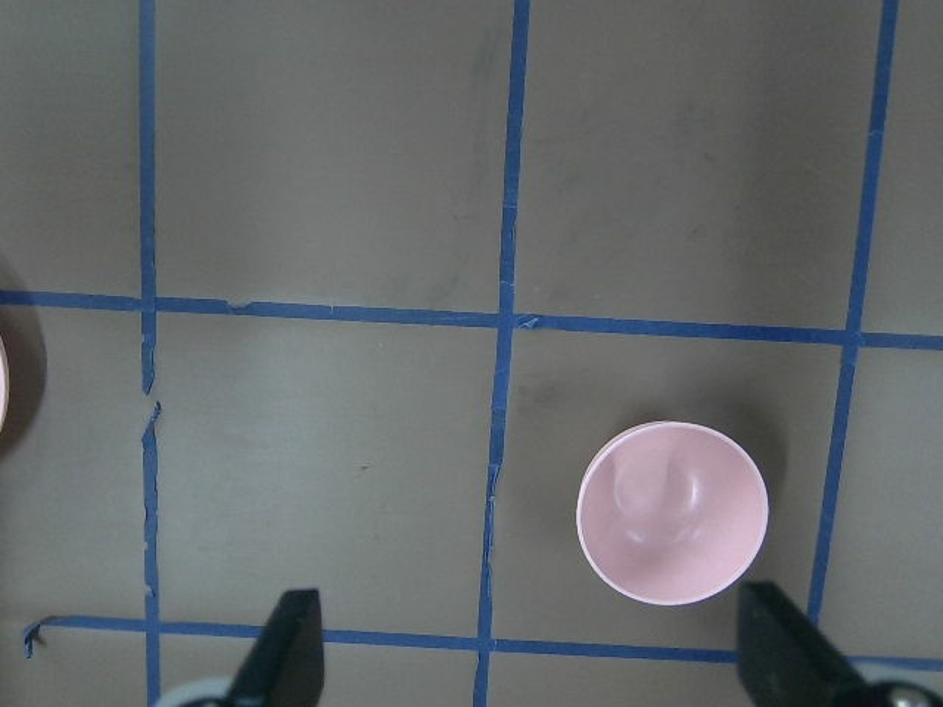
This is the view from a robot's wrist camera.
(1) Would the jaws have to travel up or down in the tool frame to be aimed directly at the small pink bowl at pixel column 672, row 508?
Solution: down
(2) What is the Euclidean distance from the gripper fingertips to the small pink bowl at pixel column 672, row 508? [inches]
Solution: 13.7in
